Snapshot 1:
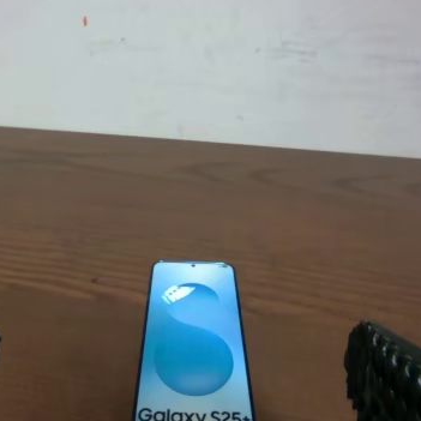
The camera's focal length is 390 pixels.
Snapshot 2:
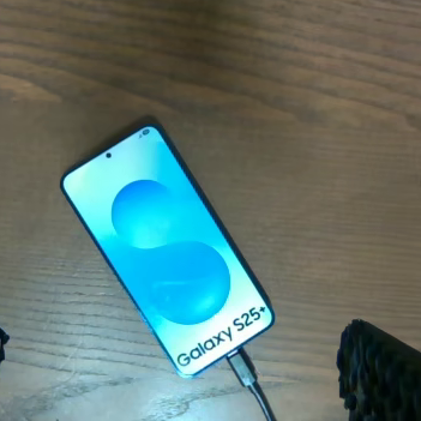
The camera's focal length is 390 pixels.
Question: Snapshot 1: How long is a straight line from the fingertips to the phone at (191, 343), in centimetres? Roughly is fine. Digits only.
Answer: 20

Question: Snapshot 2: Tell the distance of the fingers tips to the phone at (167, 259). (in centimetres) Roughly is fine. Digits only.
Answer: 16

